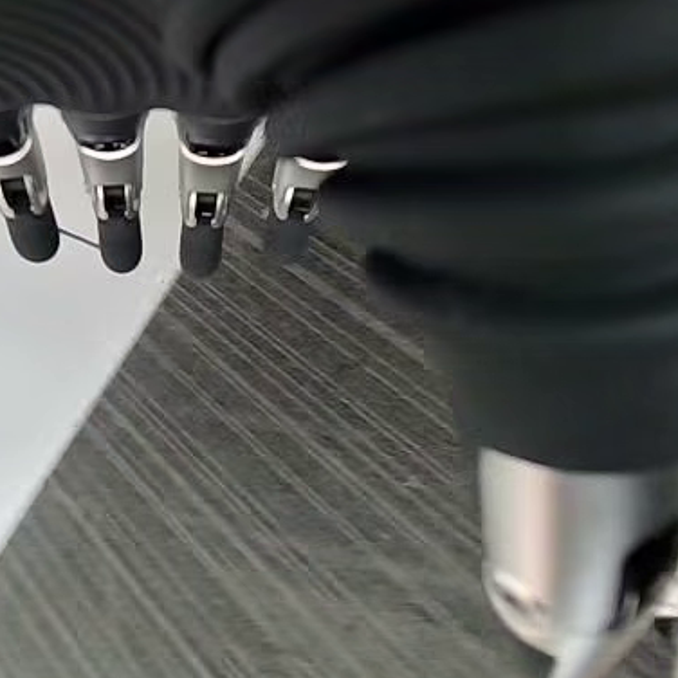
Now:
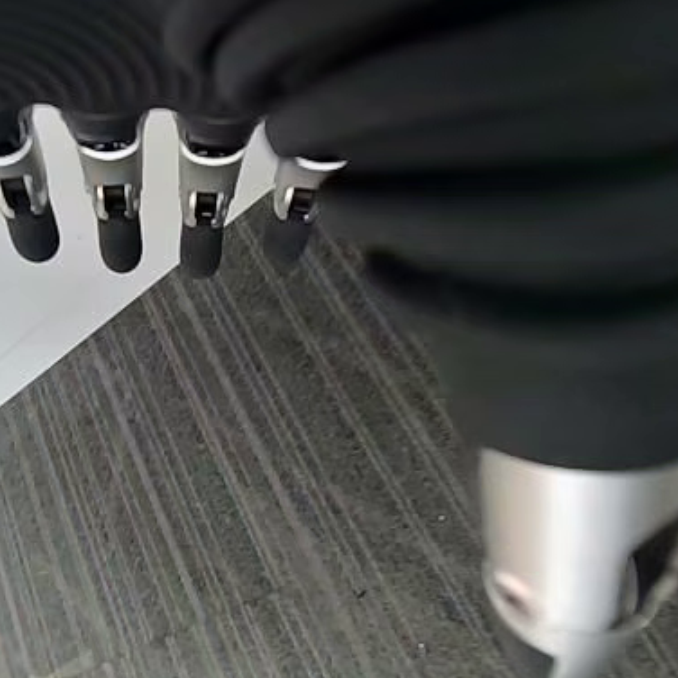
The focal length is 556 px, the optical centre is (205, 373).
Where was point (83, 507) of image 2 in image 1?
[90, 638]
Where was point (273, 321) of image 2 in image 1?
[200, 414]
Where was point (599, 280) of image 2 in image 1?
on the gripper
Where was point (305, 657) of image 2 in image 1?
out of view
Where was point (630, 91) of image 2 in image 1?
on the gripper
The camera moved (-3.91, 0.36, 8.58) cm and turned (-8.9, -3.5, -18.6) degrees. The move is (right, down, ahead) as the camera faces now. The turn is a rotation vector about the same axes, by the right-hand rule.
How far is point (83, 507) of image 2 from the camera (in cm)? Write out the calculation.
In image 1: (90, 638)
Lens distortion: small
With the camera's turn undone = (90, 638) rotated by (8.9, 3.5, 18.6) degrees = (70, 496)
Parallax in x = 70 - 83 = -13 px
Pixels from centre = 70 - 205 = -135 px
Depth = (focal length · move right - pixels from centre · move ahead) / parallax = (556 · (-3.91) - (-135) · 8.58) / (-13) = (-2173.96 - (-1158.3)) / (-13) = -1015.66 / (-13) = 78.1 cm
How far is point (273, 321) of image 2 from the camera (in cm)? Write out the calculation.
In image 1: (200, 414)
Lens distortion: small
With the camera's turn undone = (200, 414) rotated by (8.9, 3.5, 18.6) degrees = (235, 331)
Parallax in x = 235 - 273 = -38 px
Pixels from centre = 235 - 205 = 30 px
Depth = (focal length · move right - pixels from centre · move ahead) / parallax = (556 · (-3.91) - 30 · 8.58) / (-38) = (-2173.96 - 257.4) / (-38) = -2431.36 / (-38) = 64.0 cm
